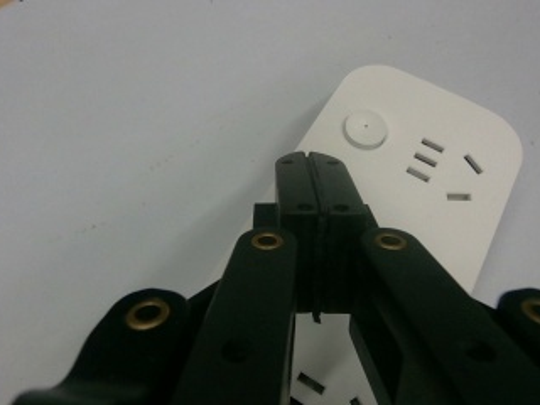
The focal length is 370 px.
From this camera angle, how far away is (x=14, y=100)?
0.574ft

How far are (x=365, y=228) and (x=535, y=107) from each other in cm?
14.3

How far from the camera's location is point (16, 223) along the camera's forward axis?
5.89 inches

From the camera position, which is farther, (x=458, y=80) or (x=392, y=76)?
(x=458, y=80)

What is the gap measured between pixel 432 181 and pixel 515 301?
0.205ft

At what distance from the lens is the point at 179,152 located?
16.0cm

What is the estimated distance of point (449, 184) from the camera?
11.8 centimetres

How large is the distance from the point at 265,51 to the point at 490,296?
147mm

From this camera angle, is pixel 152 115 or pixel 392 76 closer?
pixel 392 76

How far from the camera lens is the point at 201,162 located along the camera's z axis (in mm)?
158

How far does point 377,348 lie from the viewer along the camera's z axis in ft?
0.231

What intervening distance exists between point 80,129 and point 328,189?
0.130 metres

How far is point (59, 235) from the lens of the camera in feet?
0.482

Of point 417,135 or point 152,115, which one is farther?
point 152,115

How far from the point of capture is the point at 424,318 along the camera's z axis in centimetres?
5.6

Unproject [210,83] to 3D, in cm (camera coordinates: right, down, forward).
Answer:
(-2.8, -5.7, 17.5)

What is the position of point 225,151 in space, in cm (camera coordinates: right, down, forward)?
(-1.9, -2.2, 16.0)
